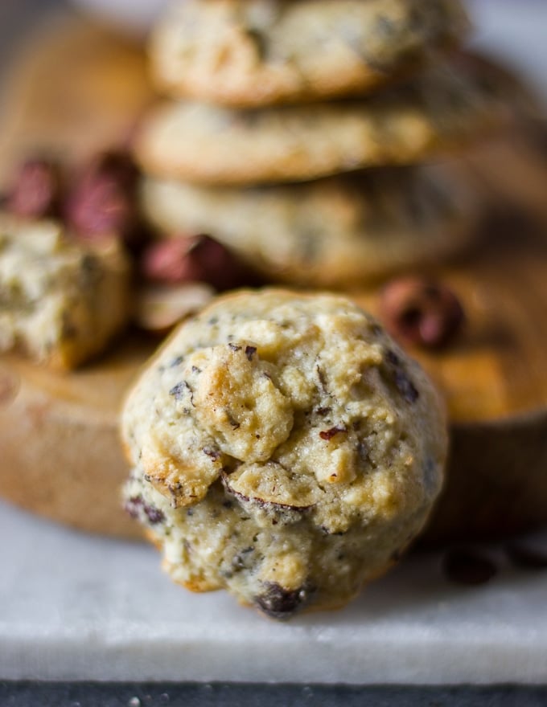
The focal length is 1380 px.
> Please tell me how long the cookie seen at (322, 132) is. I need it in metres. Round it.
0.07 m
